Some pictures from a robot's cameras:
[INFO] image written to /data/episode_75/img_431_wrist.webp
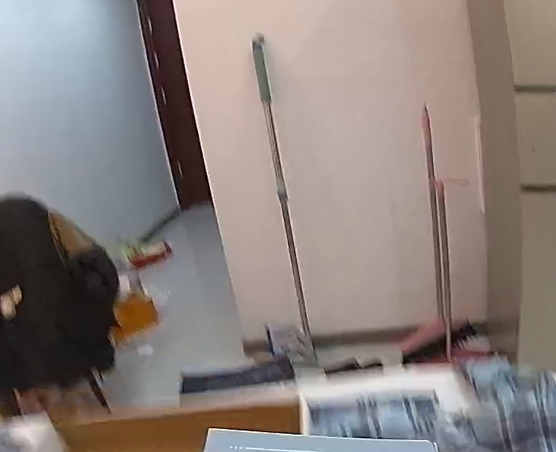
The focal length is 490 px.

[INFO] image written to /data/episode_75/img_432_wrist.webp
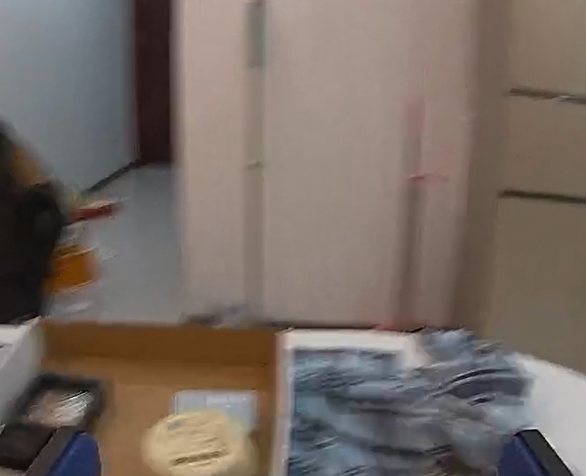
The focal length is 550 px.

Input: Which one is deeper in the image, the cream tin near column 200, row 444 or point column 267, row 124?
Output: Point column 267, row 124.
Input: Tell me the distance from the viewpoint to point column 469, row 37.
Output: Approx. 157 centimeters.
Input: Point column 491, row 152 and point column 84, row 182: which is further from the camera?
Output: Point column 84, row 182.
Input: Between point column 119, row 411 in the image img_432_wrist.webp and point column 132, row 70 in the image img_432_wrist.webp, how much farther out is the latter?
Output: Approx. 390 centimeters.
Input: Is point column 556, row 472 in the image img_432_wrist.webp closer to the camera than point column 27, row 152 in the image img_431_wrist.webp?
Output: Yep.
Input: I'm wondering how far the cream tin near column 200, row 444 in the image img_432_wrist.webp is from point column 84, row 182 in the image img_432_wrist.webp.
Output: Approx. 368 centimeters.
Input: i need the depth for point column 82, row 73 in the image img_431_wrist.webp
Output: Approx. 320 centimeters.
